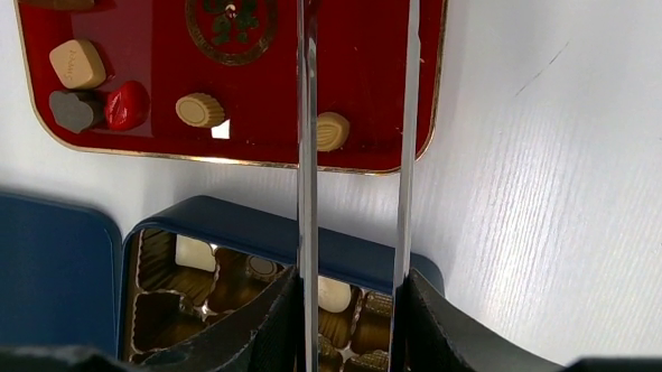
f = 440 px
Hooking the blue lid at pixel (61,252) and towing it leftward across the picture would take it which way, toward the centre or away from the centre?
Options: away from the centre | toward the centre
away from the centre
Seen from the camera, would moving leftward make the gripper's sideways miss of the blue lid at pixel (61,252) worse?
Options: yes | no
no
If the robot was trying to centre the red tray at pixel (148,25), did its aim overshoot to the left?
Options: yes | no
no
